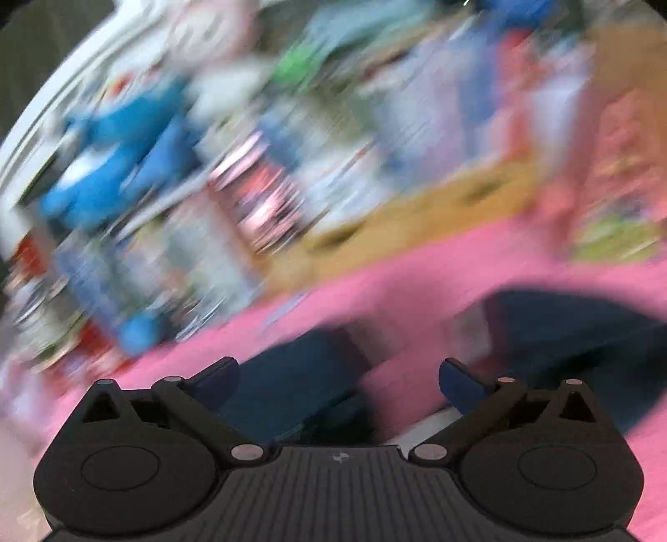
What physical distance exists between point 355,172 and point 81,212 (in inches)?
17.52

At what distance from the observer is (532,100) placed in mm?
349

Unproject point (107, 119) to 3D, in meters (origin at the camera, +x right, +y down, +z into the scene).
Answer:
(-0.338, -0.241, 0.312)

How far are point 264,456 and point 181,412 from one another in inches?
1.06

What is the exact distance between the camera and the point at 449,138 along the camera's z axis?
0.386 metres

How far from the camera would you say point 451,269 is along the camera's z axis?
381mm

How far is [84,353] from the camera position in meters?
0.488

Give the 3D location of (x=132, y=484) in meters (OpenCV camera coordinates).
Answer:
(-0.038, 0.037, 0.039)

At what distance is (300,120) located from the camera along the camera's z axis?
398 mm

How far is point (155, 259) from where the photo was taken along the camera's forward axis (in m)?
0.459

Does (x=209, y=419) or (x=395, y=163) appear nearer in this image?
(x=209, y=419)

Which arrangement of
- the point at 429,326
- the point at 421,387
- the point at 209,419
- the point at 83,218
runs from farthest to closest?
the point at 83,218 > the point at 429,326 > the point at 421,387 > the point at 209,419

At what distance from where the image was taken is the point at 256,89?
14.69 inches

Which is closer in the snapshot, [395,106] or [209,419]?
[209,419]

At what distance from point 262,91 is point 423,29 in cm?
24.2

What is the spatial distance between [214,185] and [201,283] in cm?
17.3

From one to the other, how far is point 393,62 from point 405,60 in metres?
0.017

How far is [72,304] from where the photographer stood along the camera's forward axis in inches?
16.53

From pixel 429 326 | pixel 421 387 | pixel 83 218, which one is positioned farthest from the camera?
pixel 83 218

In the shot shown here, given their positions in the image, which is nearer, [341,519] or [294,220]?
[341,519]

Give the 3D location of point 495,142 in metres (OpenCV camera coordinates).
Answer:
(0.238, -0.219, 0.402)

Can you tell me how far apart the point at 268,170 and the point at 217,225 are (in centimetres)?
11.7

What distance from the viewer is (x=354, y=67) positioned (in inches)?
13.75
